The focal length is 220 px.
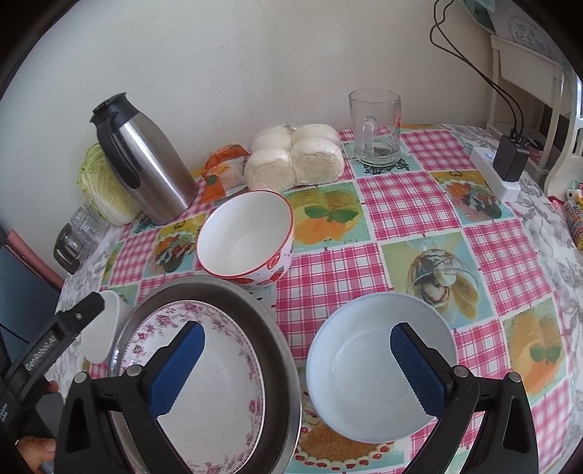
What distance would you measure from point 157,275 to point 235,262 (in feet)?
0.495

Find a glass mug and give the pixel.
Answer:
[375,128]

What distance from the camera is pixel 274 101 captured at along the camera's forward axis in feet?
1.285

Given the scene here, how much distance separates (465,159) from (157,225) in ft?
2.028

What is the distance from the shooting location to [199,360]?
0.194 meters

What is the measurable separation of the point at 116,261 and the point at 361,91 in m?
0.572

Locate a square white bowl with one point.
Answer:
(102,335)

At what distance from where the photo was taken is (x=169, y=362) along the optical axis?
0.073 meters

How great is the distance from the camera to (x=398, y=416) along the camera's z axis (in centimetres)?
12.5

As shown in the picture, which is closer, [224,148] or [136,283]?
[136,283]

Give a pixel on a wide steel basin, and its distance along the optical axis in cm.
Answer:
(277, 350), 15.4 cm

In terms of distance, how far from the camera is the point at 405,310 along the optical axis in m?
0.158

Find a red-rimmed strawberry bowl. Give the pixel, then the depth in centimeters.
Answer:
(248, 237), 28.9 centimeters

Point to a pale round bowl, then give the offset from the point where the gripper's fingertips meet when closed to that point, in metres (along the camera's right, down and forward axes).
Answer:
(368, 372), offset (0.059, 0.058, 0.030)

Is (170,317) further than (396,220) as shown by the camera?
No

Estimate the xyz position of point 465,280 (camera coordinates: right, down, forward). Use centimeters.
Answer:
(19.0, 2.6, 19.6)

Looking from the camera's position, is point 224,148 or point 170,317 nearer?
point 170,317

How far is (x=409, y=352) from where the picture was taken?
0.274 feet

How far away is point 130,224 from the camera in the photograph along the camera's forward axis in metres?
0.441

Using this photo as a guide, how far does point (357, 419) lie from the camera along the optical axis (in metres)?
0.133

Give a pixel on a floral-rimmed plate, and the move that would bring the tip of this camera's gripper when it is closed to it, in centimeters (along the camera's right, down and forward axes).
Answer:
(204, 387), offset (-8.9, 8.9, 4.8)

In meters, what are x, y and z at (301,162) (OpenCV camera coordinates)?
(0.009, -0.131, 0.290)

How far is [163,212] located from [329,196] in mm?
308
